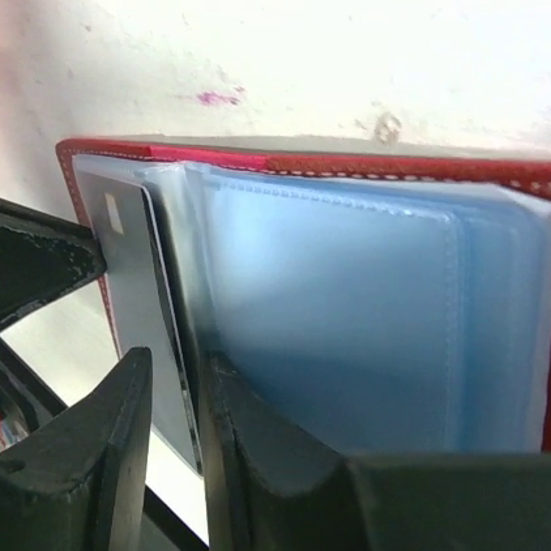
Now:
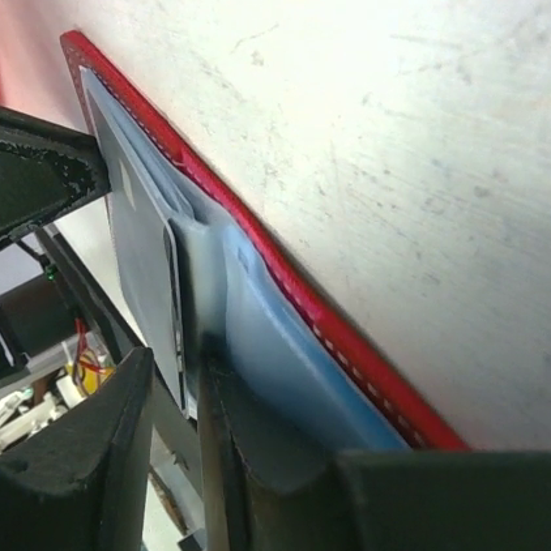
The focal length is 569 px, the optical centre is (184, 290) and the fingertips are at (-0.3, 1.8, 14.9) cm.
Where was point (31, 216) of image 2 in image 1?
[37, 296]
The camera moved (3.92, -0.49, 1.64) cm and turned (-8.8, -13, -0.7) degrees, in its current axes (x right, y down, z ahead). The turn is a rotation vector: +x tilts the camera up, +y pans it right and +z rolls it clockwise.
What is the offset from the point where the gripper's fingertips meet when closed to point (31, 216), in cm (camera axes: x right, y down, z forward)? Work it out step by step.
Match in image 1: (37, 296)
Lens distortion: small
Corrected for the turn = (37, 296) rotated by (8.8, 13, 0.7) degrees = (169, 208)
Disparity in x = 169 - 31 = 138 px
Pixels from centre = 169 - 184 = -15 px
Depth = (focal length * move right - pixels from centre * move ahead) / disparity = (569 * 3.92 - (-15) * 1.64) / 138 = (2230.48 - (-24.6)) / 138 = 2255.08 / 138 = 16.3 cm
Right of the camera = (x - centre x) * depth / focal length = (31 - 184) * 16.3 / 569 = -4.4 cm
Down from the camera = (y - centre y) * depth / focal length = (216 - 290) * 16.3 / 569 = -2.1 cm
From the fingertips = (right, down, depth) - fingertips = (-4.4, -2.1, 16.3) - (-0.3, 1.8, 14.9) = (-4.1, -3.9, 1.4) cm
Between the fingers? no
